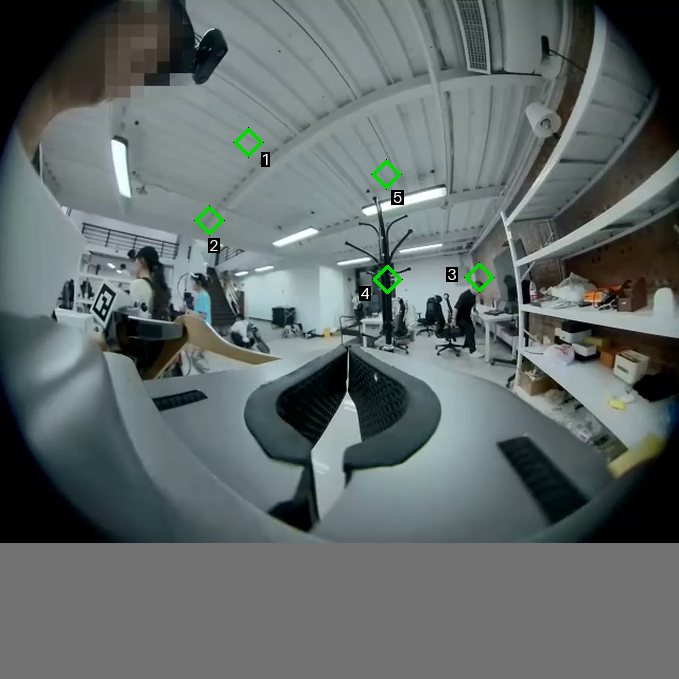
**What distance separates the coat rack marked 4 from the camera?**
2.5 feet

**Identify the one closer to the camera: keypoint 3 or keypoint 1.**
Keypoint 1

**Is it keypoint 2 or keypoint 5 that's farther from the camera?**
Keypoint 2

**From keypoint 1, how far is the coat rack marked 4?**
6.7 feet

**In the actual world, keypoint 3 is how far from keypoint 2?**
24.0 feet

